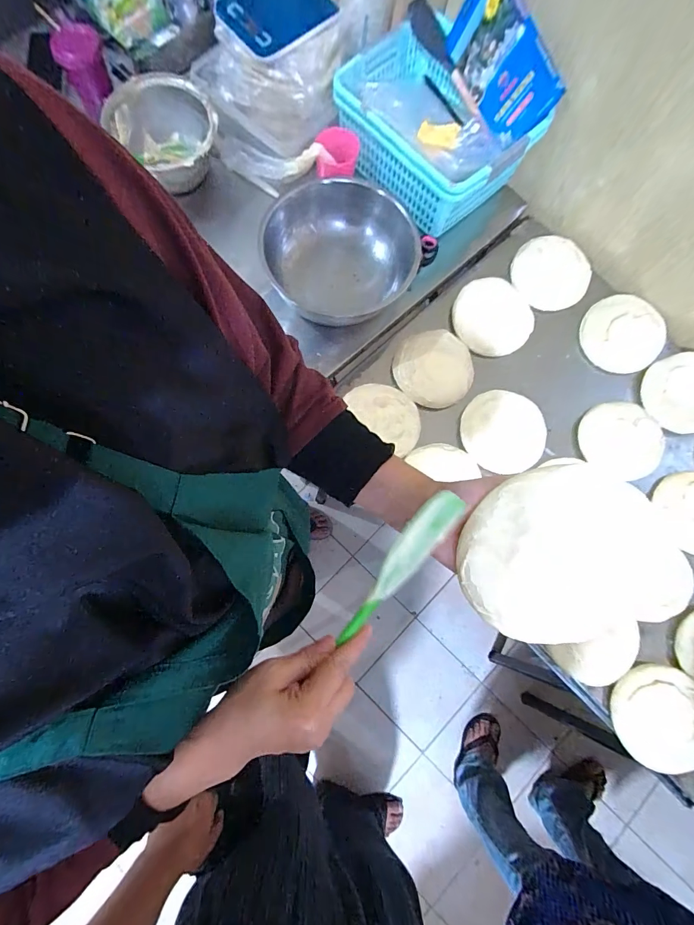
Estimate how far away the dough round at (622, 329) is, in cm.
69.1
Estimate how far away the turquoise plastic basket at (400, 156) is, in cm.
66.6
